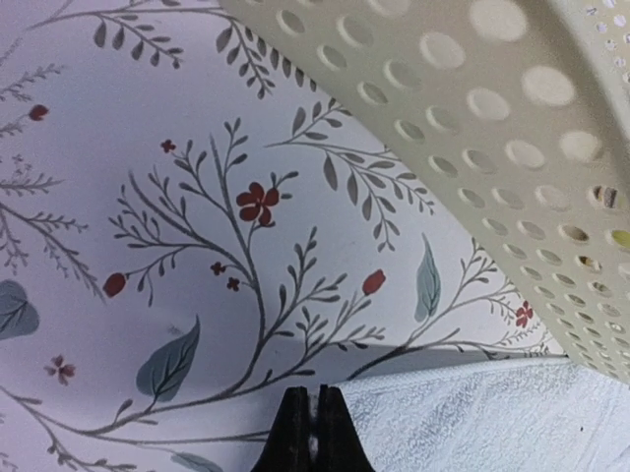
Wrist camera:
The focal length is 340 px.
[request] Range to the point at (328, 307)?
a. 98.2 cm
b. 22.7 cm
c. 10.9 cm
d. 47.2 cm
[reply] c
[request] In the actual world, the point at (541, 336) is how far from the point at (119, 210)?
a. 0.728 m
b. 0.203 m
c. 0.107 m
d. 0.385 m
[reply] b
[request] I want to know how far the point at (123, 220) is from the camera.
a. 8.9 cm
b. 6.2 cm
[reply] a
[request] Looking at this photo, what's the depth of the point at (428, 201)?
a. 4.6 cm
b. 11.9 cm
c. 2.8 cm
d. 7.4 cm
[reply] b
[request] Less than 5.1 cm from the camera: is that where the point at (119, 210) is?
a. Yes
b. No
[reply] b
